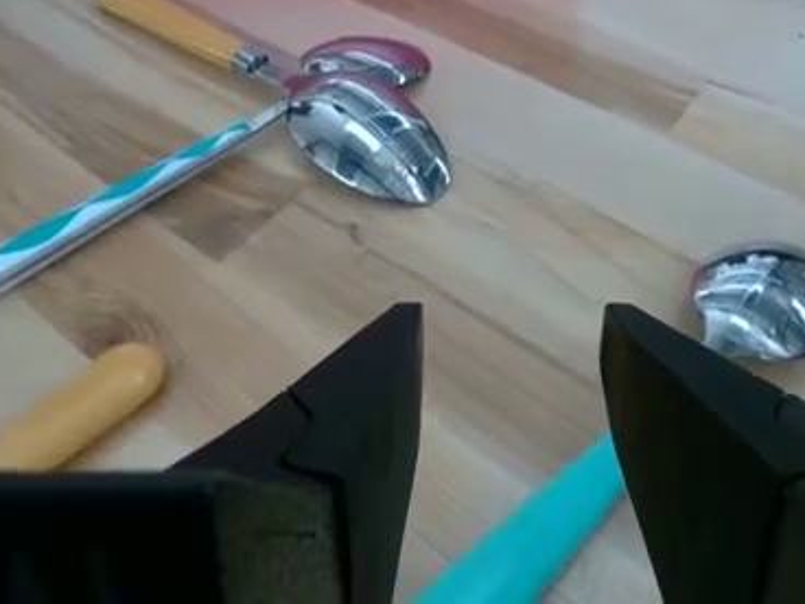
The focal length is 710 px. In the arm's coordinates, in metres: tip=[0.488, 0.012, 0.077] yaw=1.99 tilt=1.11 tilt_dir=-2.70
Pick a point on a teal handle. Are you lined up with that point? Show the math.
Teal handle: pixel (512, 567)
Where the gripper would land if lowered vertically: (512, 503)
Gap right in the image ~ -0.001 m
Gap up in the image ~ -0.014 m
Image right, in the arm's axes = (cos(yaw), sin(yaw)) = (cos(1.99), sin(1.99)) = (-0.407, 0.913)
Image up, in the arm's axes = (-sin(yaw), cos(yaw)) = (-0.913, -0.407)
Move = gap right * image right + gap up * image up = -0.001 * (-0.407, 0.913) + (-0.014) * (-0.913, -0.407) = (0.013, 0.005) m
New position = tip + move = (0.488, 0.012) + (0.013, 0.005) = (0.501, 0.017) m
Distance to move = sqrt(0.013**2 + 0.005**2) = 0.014 m
Lined up (within 0.02 m)? 0.014 < 0.02, so yes
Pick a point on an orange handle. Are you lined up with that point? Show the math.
Orange handle: pixel (90, 405)
Where the gripper would land if lowered vertically: (512, 503)
Gap right in the image ~ -0.103 m
Gap up in the image ~ 0.024 m
Image right, in the arm's axes = (cos(yaw), sin(yaw)) = (cos(1.99), sin(1.99)) = (-0.407, 0.913)
Image up, in the arm's axes = (-sin(yaw), cos(yaw)) = (-0.913, -0.407)
Move = gap right * image right + gap up * image up = -0.103 * (-0.407, 0.913) + 0.024 * (-0.913, -0.407) = (0.020, -0.104) m
New position = tip + move = (0.488, 0.012) + (0.020, -0.104) = (0.508, -0.092) m
Distance to move = sqrt(0.020**2 + (-0.104)**2) = 0.106 m
Lined up (within 0.02 m)? 0.106 >= 0.02, so no
